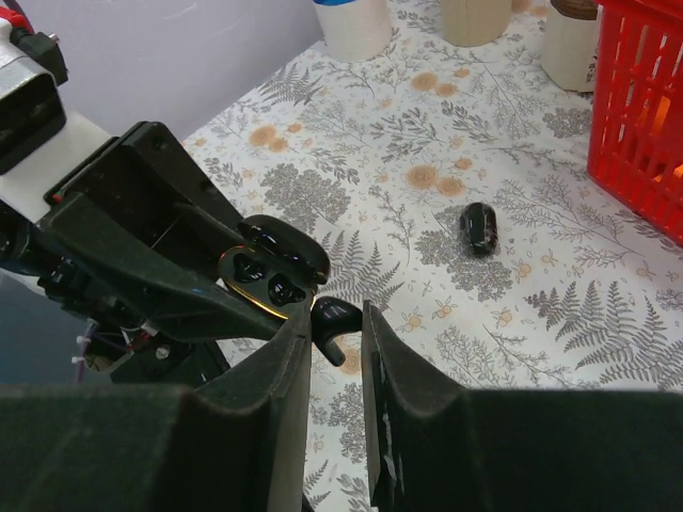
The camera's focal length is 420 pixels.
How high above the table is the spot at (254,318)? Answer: It's 10.4 in up.
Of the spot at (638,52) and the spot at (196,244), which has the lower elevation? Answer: The spot at (638,52) is lower.
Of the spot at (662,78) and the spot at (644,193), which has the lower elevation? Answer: It's the spot at (644,193).
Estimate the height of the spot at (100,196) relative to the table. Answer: Its height is 12.3 in.
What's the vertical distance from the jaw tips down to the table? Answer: The tips are 12.0 in up.
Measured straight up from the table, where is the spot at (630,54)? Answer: Its height is 7.1 in.
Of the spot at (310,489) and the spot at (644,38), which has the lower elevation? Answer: The spot at (310,489) is lower.
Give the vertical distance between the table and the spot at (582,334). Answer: Its height is 0.0 in.
